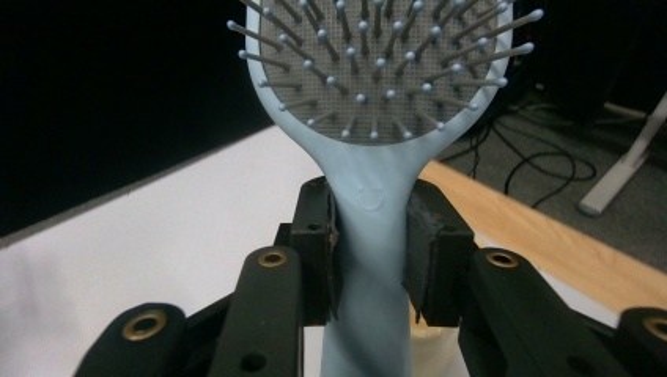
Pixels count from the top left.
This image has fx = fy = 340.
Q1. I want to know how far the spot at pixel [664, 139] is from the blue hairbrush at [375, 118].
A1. 2.063 m.

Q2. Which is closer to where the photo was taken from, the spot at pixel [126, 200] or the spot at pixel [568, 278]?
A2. The spot at pixel [568, 278].

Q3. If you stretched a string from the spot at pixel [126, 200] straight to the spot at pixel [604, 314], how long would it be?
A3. 0.503 m.

